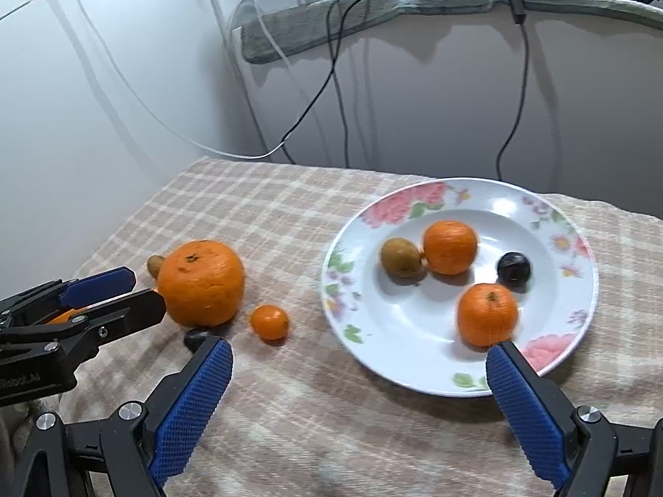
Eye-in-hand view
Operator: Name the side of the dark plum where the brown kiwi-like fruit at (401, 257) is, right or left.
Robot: left
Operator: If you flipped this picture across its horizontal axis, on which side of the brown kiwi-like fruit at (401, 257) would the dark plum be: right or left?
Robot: right
